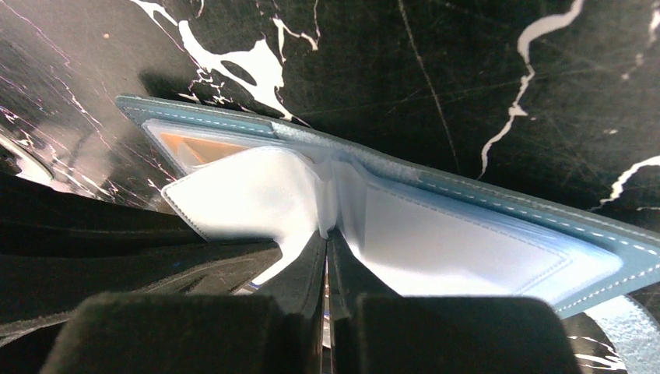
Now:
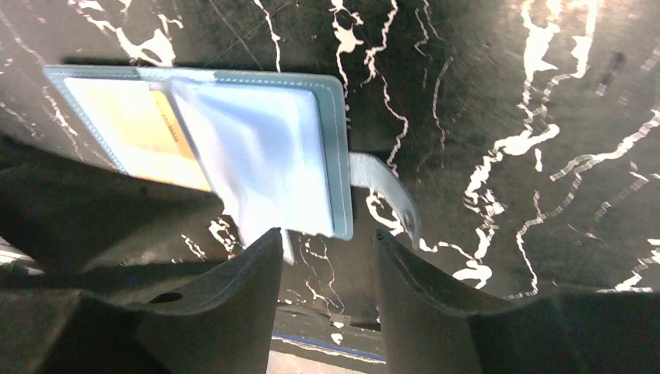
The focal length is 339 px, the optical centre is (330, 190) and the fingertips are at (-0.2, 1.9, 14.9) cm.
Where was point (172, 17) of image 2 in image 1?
[301, 29]
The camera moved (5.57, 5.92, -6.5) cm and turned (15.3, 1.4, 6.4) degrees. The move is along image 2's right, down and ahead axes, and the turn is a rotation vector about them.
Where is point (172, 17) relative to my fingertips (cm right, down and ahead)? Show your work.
Match in image 1: (301, 29)
Lens distortion: small
With the camera's turn undone = (301, 29) rotated by (-15.3, -1.4, -6.4) degrees = (284, 133)
Disparity in y = 133 − 17 = 116 px
Pixels from centre = 133 − 190 = -57 px
Depth = (focal length × move down − pixels from centre × move ahead) ÷ disparity = (339 × 5.92 − (-57) × (-6.5)) ÷ 116 = (2006.88 − 370.5) ÷ 116 = 1636.38 ÷ 116 = 14.1 cm
Right of the camera ≈ -6.7 cm
Down from the camera ≈ -7.3 cm
From the fingertips = (right, down, depth) − fingertips = (-6.7, -7.3, 14.1) − (-0.2, 1.9, 14.9) = (-6.5, -9.2, -0.8) cm
Between the fingers? no
